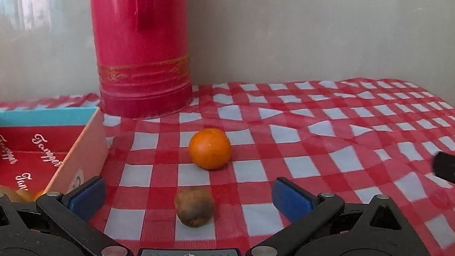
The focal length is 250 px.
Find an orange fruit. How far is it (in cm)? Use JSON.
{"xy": [209, 144], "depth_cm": 23.6}
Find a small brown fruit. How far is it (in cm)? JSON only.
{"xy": [194, 204], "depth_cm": 17.2}
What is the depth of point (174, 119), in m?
0.34
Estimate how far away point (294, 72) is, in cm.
48.3
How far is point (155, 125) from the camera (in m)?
0.33
